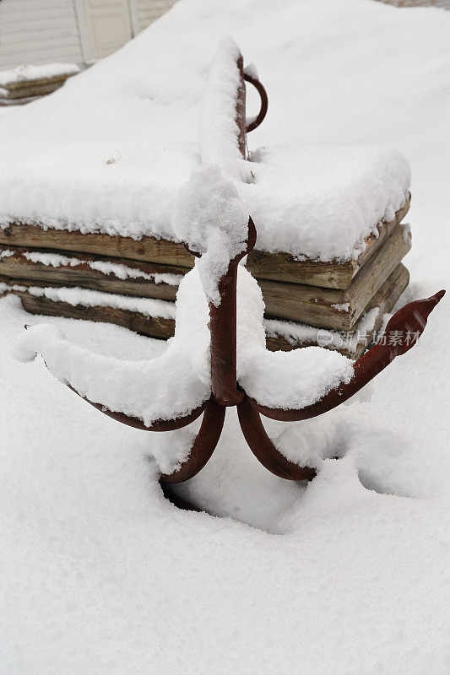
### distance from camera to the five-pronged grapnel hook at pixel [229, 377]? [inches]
50.2 inches

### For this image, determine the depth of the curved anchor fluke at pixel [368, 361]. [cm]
126.5 centimetres

